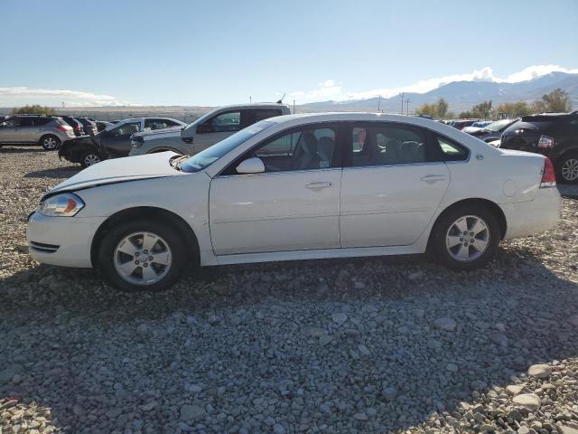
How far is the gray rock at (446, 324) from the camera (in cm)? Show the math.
Opposite edges: (434, 321), (456, 326)
True size ≈ 18.0 cm
Size in pixels = sqrt((456 - 434)^2 + (326 - 321)^2) = 23 px
Focal length ≈ 450 px
Distance = focal length * true size / size in pixels = 450 * 18.0 / 23 = 352.2 cm
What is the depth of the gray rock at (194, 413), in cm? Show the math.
Opposite edges: (180, 413), (205, 413)
True size ≈ 14.2 cm
Size in pixels = 205 - 180 = 25 px
Distance = focal length * true size / size in pixels = 450 * 14.2 / 25 = 255.6 cm
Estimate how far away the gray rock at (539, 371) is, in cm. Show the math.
Opposite edges: (527, 370), (551, 370)
True size ≈ 16.0 cm
Size in pixels = 551 - 527 = 24 px
Distance = focal length * true size / size in pixels = 450 * 16.0 / 24 = 300.0 cm
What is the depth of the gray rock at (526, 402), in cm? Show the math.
Opposite edges: (512, 399), (540, 403)
True size ≈ 17.0 cm
Size in pixels = sqrt((540 - 512)^2 + (403 - 399)^2) = 28 px
Distance = focal length * true size / size in pixels = 450 * 17.0 / 28 = 273.2 cm
